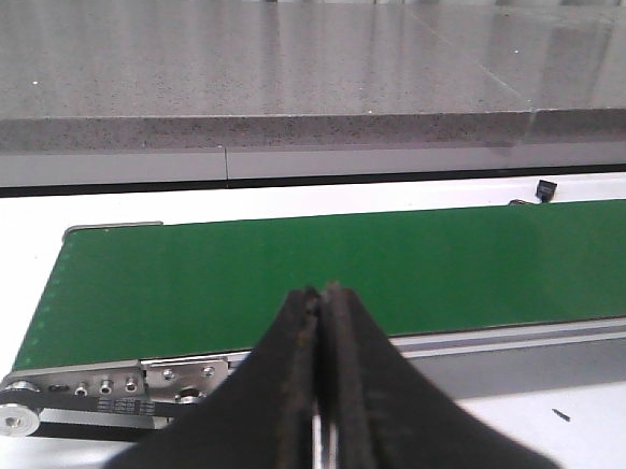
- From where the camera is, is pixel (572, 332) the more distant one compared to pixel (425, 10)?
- no
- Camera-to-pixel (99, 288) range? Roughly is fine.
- 39 cm.
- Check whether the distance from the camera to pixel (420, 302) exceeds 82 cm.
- no
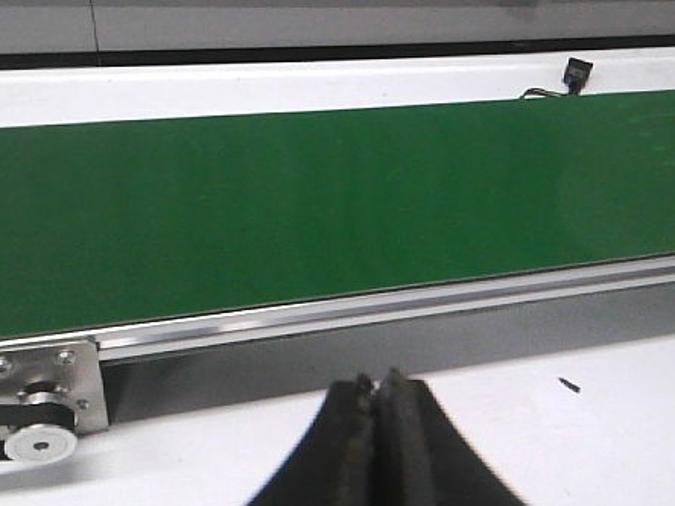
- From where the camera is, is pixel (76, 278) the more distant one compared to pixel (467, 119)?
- no
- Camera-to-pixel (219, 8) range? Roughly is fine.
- 59 cm.
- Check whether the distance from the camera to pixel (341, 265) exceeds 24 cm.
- yes
